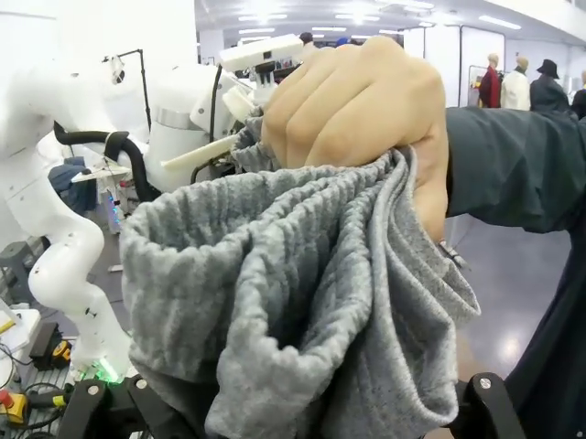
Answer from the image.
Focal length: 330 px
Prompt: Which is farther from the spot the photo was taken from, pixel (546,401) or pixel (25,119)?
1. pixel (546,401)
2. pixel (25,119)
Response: 2. pixel (25,119)

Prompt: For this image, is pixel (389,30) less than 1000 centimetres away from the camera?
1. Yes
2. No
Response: 1. Yes

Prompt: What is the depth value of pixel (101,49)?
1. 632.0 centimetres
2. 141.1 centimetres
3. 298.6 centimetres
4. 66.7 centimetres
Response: 3. 298.6 centimetres

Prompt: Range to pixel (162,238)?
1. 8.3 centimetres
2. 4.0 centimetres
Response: 1. 8.3 centimetres

